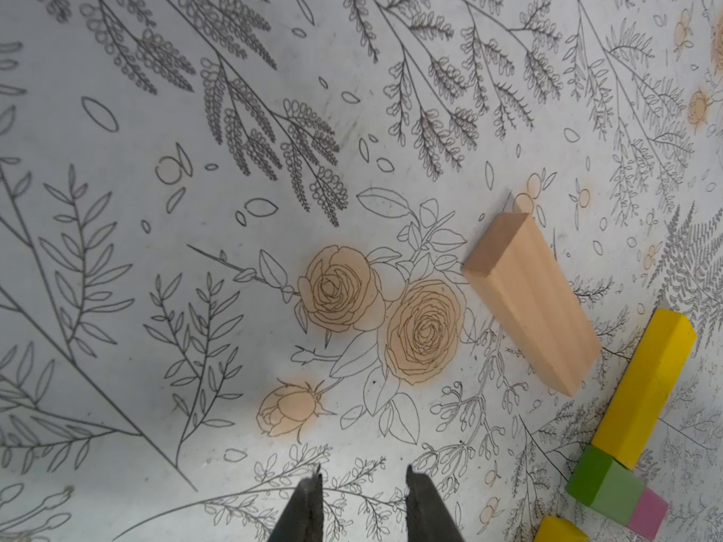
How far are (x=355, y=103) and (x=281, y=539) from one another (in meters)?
0.105

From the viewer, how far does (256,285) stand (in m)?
0.104

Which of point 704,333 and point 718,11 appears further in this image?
point 704,333

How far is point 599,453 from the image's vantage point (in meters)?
0.212

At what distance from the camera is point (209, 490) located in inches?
4.23

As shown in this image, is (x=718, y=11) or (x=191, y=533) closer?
(x=191, y=533)

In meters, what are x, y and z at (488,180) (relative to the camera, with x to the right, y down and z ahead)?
(0.049, -0.032, 0.141)

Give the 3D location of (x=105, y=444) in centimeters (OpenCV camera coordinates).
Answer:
(-6.6, 4.2, 9.2)

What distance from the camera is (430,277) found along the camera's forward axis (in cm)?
13.6

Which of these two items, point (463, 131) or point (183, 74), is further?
point (463, 131)

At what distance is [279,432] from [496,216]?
0.110 metres

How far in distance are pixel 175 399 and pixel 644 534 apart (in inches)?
13.07

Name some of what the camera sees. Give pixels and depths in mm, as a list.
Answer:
- tan wood block (531, 301): 147 mm
- magenta block (647, 514): 251 mm

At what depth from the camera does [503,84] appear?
13.6 cm

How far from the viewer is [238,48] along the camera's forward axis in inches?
3.62

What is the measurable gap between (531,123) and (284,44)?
0.100 metres

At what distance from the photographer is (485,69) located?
131 millimetres

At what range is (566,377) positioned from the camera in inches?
6.66
